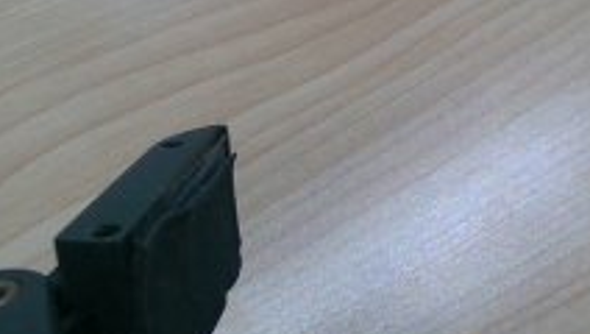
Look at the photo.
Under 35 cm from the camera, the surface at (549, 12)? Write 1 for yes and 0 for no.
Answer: 1
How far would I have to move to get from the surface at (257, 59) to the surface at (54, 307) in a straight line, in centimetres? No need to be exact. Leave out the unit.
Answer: 12
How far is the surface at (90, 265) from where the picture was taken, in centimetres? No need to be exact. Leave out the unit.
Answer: 8
